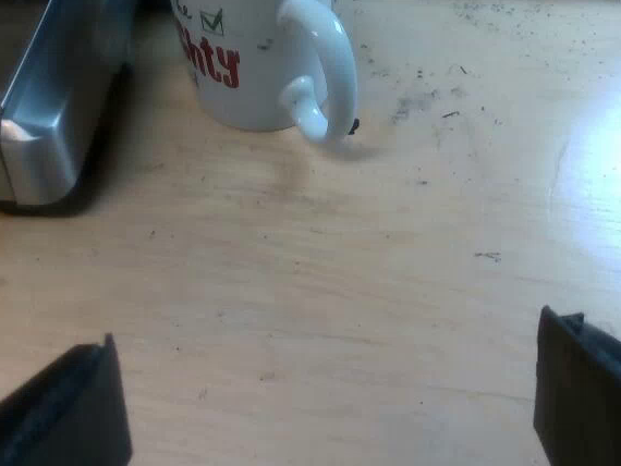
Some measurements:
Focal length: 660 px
Query: closer to camera: the glossy white mug at (250, 57) or the point at (313, 429)?
Result: Should be the point at (313, 429).
Query: How far back from the lens is the point at (83, 298)? Round it.
Result: I'd estimate 31 centimeters.
Query: Depth of the point at (620, 257) from the viewer? Round it.
Result: That's 32 centimeters.
Query: Taking depth into account, what's the distance between the point at (551, 241) and the glossy white mug at (250, 57)? Round it.
Result: 17 centimeters or so.
